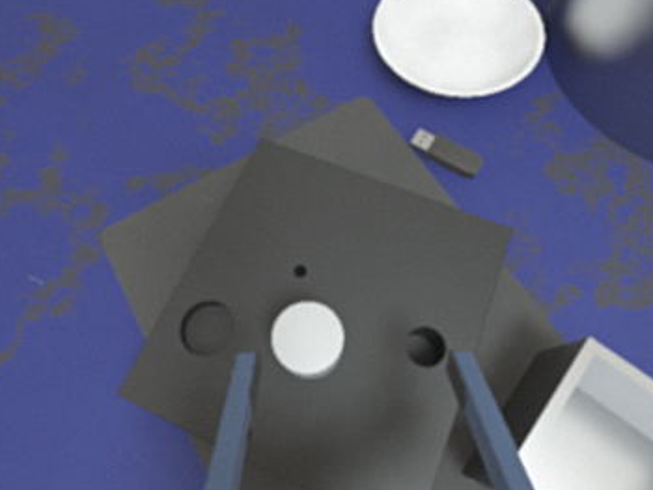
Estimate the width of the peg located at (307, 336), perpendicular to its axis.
1.2 inches

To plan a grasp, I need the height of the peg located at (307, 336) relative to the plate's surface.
1.2 inches

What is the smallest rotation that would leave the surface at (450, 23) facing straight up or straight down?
3 deg

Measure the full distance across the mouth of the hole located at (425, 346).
0.8 inches

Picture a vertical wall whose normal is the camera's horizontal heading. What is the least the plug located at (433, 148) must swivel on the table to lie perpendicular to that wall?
56 deg

